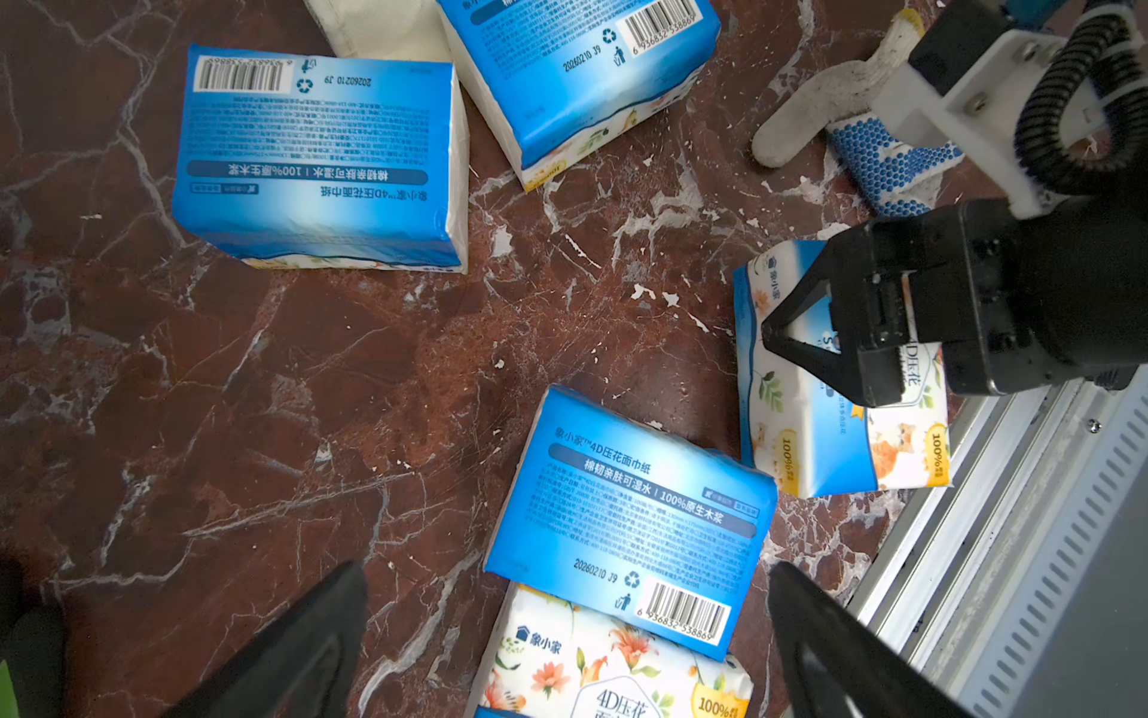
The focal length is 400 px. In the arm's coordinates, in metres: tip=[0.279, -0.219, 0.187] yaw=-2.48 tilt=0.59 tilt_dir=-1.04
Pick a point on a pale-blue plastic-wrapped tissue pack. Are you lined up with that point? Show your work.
Pale-blue plastic-wrapped tissue pack: at (571, 68)
Going straight down, the gripper lands at: (553, 492)
Offset right in the picture ~ 0.009 m
Offset up in the picture ~ 0.206 m
Picture right, in the arm's axes = (cos(yaw), sin(yaw)) = (cos(-2.48), sin(-2.48)) = (-0.789, -0.614)
Picture up, in the arm's axes = (-sin(yaw), cos(yaw)) = (0.614, -0.789)
Move = offset right * picture right + offset up * picture up = 0.009 * (-0.789, -0.614) + 0.206 * (0.614, -0.789) = (0.119, -0.168) m
Goal = tip + move = (0.279, -0.219) + (0.119, -0.168) = (0.398, -0.387) m
Length of the move = sqrt(0.119**2 + (-0.168)**2) = 0.206 m
Lined up (within 0.02 m)? 0.206 >= 0.02, so no
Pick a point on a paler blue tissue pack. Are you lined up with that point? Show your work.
Paler blue tissue pack: at (324, 148)
Going straight down, the gripper lands at: (553, 492)
Offset right in the picture ~ -0.114 m
Offset up in the picture ~ 0.158 m
Picture right, in the arm's axes = (cos(yaw), sin(yaw)) = (cos(-2.48), sin(-2.48)) = (-0.789, -0.614)
Picture up, in the arm's axes = (-sin(yaw), cos(yaw)) = (0.614, -0.789)
Move = offset right * picture right + offset up * picture up = -0.114 * (-0.789, -0.614) + 0.158 * (0.614, -0.789) = (0.187, -0.055) m
Goal = tip + move = (0.279, -0.219) + (0.187, -0.055) = (0.466, -0.274) m
Length of the move = sqrt(0.187**2 + (-0.055)**2) = 0.195 m
Lined up (within 0.02 m)? 0.195 >= 0.02, so no
